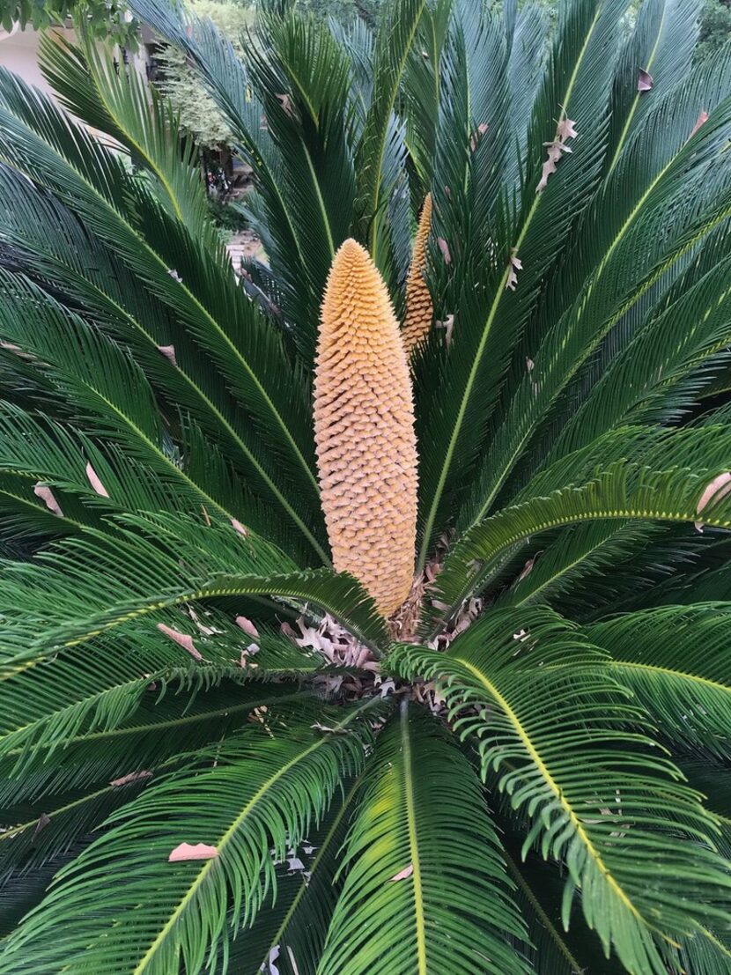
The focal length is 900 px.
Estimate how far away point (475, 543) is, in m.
1.144
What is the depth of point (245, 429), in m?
1.581
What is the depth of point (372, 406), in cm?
128.5
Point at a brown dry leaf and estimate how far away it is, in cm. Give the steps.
Location: (556, 151)
Edge pixels: (537, 192), (570, 119)
Apparent span = √((570 - 537)² + (192 - 119)²) = 80 px
Actual span ≈ 12.0 cm
Distance from the camera = focal length × actual span / apparent span = 900 × 12.0 / 80 = 135.0 cm
